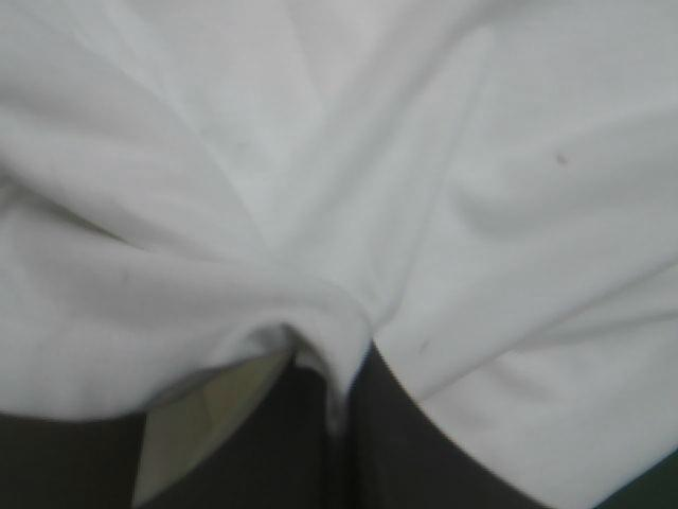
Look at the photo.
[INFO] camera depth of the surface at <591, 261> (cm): 19
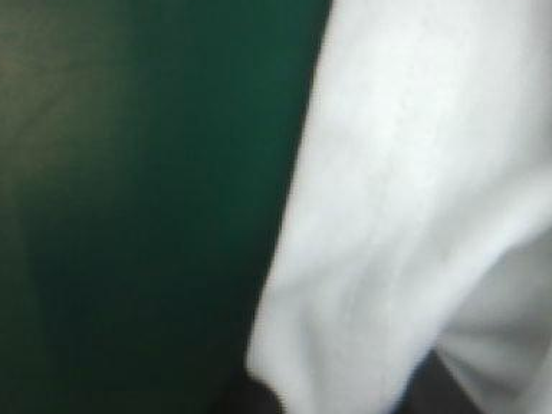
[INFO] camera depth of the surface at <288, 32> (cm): 10
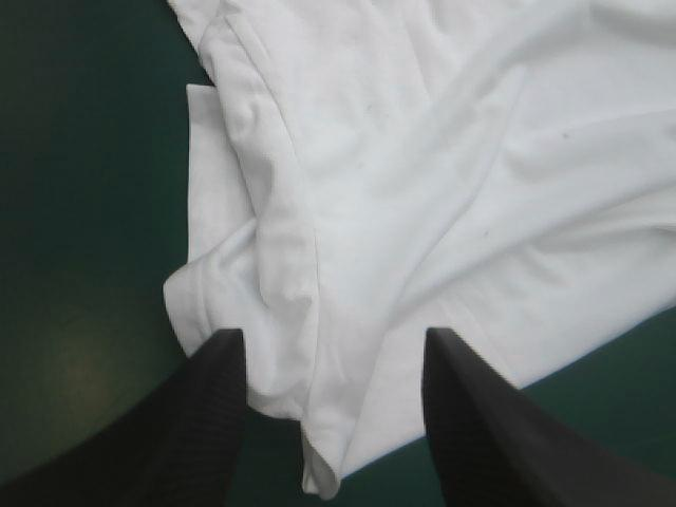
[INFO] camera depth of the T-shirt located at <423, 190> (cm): 30
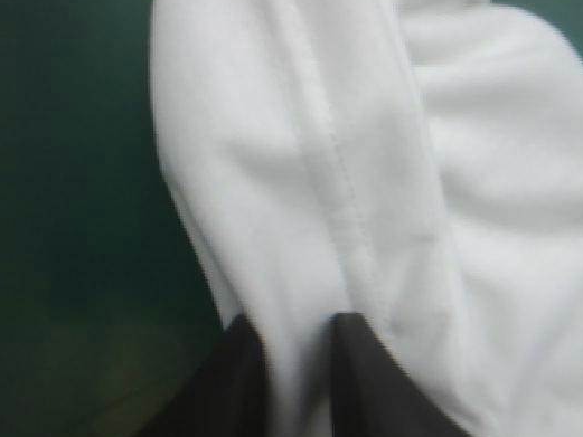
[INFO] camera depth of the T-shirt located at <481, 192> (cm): 13
